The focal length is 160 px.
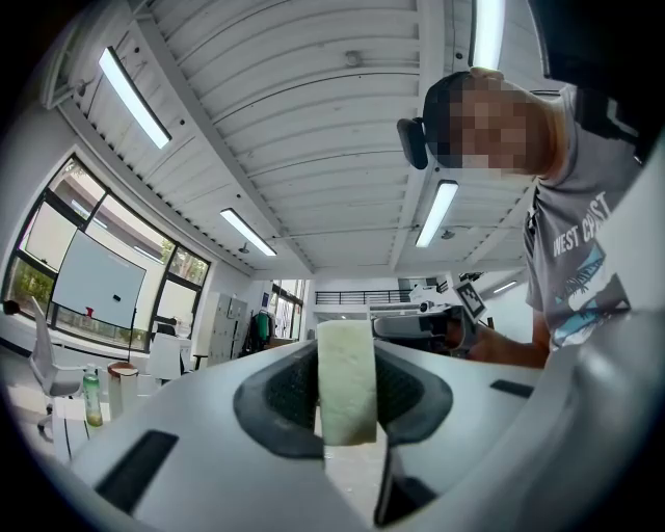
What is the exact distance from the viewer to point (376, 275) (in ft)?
11.702

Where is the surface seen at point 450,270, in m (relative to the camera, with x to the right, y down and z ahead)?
(2.728, 0.132, 3.213)

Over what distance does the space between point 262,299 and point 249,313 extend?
2.673ft

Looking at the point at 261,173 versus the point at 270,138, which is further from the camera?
the point at 261,173

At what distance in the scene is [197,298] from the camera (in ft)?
9.107

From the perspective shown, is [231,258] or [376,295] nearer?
[231,258]

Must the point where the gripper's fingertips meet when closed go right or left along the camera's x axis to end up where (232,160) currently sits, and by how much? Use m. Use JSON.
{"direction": "left", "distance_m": 1.111}

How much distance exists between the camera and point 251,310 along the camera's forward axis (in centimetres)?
388.9

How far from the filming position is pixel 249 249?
326.1cm

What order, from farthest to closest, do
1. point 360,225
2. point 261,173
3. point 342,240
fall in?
point 342,240 → point 360,225 → point 261,173

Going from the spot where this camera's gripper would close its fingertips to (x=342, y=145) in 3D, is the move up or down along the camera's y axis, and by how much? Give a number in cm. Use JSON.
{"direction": "up", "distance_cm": 122.1}

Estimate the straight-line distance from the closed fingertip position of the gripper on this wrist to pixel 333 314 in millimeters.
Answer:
5807

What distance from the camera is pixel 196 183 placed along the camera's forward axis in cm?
159.2

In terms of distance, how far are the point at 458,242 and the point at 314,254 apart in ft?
9.881

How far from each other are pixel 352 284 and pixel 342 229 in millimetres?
3326

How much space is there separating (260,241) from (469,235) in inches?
145.31

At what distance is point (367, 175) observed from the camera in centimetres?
161.2

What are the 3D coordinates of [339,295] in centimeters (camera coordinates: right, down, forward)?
(16.6, 113.2, 572.0)

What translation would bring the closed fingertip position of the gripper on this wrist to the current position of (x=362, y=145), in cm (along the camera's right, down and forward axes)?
(25.9, -121.9, 119.4)

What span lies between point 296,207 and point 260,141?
98.4cm

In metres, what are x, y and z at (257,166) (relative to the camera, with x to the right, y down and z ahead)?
(-0.881, -1.120, 1.505)

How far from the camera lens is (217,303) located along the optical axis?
2.640 m

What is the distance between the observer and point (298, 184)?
1.756 metres

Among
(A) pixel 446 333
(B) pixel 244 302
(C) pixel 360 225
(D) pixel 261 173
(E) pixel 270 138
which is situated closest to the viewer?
(A) pixel 446 333

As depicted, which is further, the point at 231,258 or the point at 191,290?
the point at 231,258

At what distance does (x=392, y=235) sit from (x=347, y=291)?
3.373 meters

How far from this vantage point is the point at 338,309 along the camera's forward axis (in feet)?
17.809
